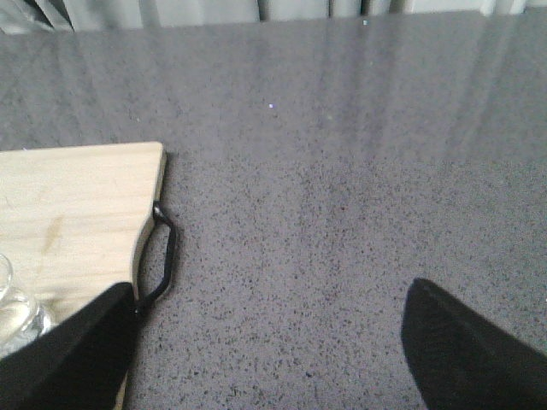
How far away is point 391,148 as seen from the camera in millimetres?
427

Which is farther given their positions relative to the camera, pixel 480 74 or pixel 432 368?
pixel 480 74

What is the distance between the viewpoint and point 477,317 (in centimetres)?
9.2

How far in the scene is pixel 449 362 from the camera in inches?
3.44

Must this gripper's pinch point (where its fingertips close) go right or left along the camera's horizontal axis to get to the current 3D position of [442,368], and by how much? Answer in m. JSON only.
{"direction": "right", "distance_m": 0.035}

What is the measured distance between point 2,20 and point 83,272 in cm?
54.1

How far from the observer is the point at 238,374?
270 mm

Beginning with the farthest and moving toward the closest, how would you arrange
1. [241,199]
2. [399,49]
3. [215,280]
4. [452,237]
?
[399,49] → [241,199] → [452,237] → [215,280]

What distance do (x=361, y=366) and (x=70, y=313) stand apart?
7.76 inches

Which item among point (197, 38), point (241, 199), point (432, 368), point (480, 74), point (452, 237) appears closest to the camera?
point (432, 368)

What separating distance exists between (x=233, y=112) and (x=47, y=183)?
205 mm

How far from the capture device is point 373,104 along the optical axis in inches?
19.09

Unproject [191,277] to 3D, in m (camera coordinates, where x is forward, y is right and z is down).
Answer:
(0.324, -0.066, 0.063)

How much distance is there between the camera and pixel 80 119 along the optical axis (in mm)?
480

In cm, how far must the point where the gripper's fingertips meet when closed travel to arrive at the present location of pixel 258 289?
20.1

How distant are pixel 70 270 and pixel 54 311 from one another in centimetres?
3.3

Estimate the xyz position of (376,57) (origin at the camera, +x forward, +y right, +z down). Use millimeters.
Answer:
(563, 133, -186)

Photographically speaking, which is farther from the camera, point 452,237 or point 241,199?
point 241,199

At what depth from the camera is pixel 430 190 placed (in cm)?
38.3

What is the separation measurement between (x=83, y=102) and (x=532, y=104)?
521 millimetres

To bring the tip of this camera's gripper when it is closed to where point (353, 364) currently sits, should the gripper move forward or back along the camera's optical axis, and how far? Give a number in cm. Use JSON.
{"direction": "forward", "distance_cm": 15.6}

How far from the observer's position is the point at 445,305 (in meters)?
0.096

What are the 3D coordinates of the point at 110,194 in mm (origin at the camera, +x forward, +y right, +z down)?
(367, -145, -2)

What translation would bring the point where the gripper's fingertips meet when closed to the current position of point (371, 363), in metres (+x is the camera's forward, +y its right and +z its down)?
(0.156, 0.061, 0.077)

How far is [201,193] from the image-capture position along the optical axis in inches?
15.31

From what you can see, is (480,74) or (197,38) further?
(197,38)

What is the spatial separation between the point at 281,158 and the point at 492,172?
20.1 cm
